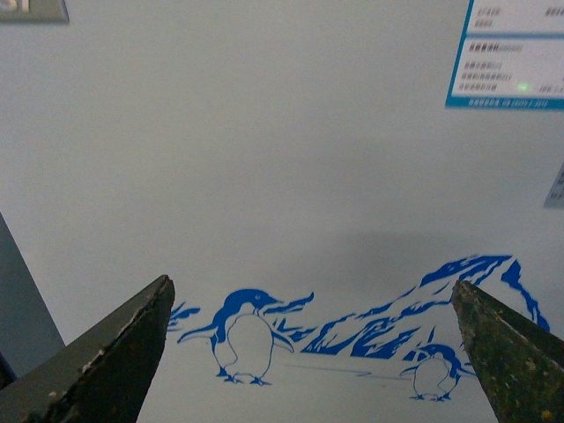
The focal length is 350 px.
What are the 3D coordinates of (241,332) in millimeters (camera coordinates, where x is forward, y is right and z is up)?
(309, -35, -103)

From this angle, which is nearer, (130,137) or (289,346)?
(130,137)

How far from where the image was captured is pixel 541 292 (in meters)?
0.258

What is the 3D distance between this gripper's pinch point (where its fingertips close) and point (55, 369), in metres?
0.063

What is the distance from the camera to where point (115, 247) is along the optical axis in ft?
0.896

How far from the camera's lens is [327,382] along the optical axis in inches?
13.04

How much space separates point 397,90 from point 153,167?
161mm

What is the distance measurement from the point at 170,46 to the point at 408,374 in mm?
320

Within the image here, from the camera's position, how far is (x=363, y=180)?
0.225 m

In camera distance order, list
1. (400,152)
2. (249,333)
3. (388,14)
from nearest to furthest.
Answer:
(388,14) < (400,152) < (249,333)

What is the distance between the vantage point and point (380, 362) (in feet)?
1.020

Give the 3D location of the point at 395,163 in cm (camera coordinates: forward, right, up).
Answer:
(21.8, 7.0, 3.3)

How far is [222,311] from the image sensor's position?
0.298m

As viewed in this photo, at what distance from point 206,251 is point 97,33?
15.5cm

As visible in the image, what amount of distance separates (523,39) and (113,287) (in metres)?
0.328

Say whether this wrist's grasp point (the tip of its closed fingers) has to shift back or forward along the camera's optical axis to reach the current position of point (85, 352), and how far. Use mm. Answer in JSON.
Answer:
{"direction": "back", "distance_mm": 34}

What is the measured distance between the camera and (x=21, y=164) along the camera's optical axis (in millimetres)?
245

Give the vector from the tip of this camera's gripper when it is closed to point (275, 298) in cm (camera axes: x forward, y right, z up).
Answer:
(18.2, -1.4, -4.5)

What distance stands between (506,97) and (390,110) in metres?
0.062

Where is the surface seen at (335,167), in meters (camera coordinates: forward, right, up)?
(0.223, 0.034, 0.031)

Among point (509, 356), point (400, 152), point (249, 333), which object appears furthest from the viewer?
point (249, 333)

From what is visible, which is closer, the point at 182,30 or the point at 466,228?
the point at 182,30

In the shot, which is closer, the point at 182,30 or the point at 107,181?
the point at 182,30

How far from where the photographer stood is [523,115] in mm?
197

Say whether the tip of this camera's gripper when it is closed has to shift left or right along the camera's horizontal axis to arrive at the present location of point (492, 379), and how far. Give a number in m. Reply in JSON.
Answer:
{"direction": "right", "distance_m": 0.043}

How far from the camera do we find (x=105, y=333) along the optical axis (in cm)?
7.3
